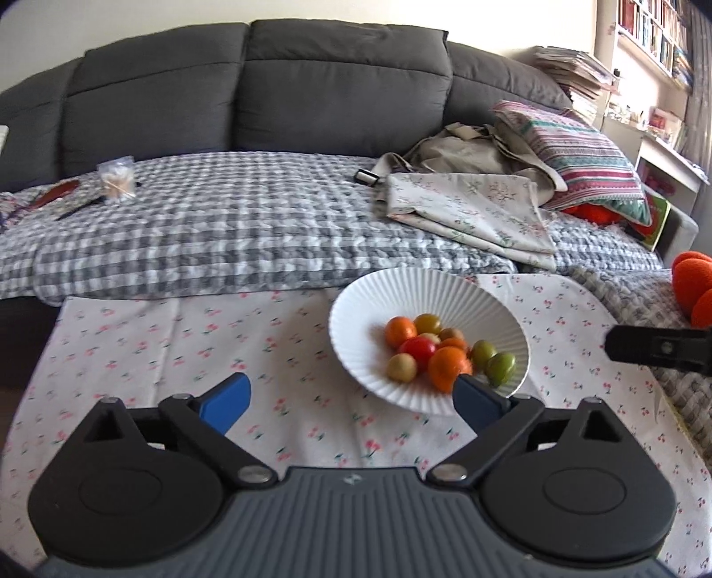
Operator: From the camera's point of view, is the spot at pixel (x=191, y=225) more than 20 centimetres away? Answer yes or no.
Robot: yes
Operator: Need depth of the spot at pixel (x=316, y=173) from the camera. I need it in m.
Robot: 0.68 metres
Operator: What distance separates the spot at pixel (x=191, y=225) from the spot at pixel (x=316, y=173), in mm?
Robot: 346 millimetres
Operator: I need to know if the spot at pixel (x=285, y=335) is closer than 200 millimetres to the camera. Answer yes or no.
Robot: no
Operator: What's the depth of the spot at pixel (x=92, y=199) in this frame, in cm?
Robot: 53 centimetres
